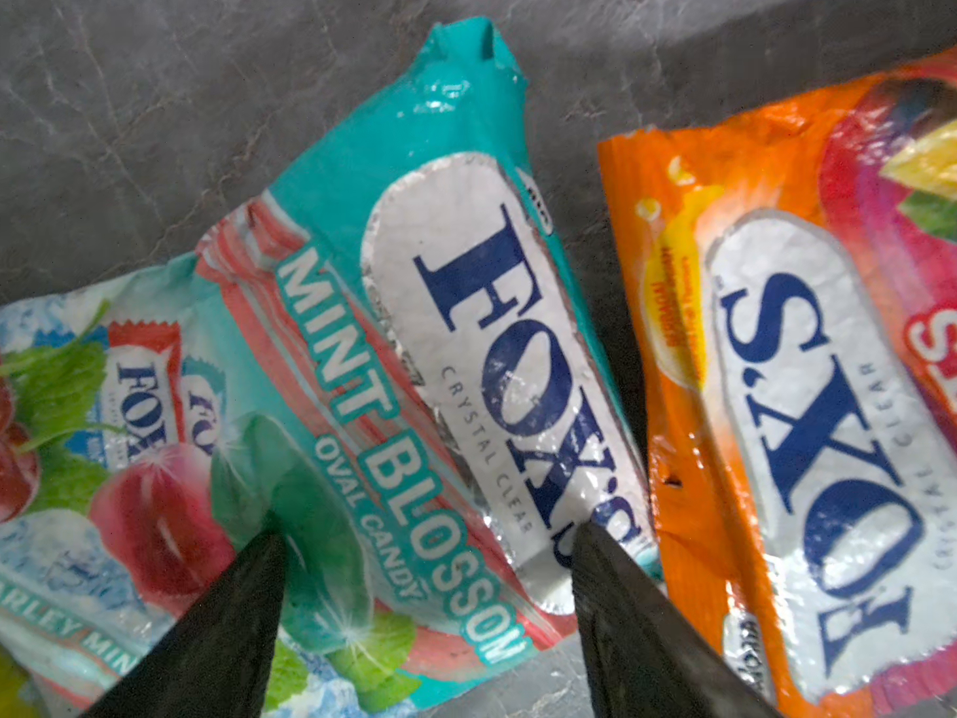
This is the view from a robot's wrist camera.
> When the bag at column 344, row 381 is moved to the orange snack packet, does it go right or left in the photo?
right
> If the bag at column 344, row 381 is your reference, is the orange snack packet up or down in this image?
up
